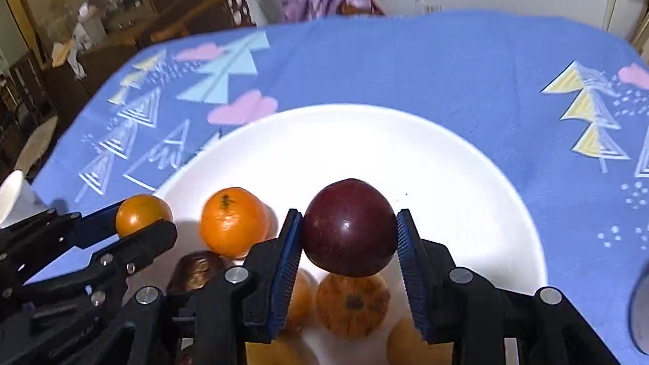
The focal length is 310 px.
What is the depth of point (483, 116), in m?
0.25
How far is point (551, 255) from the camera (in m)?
0.16
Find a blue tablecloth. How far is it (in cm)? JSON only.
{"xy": [449, 69], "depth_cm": 29.7}
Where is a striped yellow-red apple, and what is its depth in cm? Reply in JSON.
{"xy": [354, 305], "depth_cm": 13.5}
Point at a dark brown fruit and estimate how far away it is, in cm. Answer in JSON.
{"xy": [196, 271], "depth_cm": 15.6}
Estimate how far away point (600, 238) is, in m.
0.16
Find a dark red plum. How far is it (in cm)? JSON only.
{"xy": [350, 227], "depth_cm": 11.2}
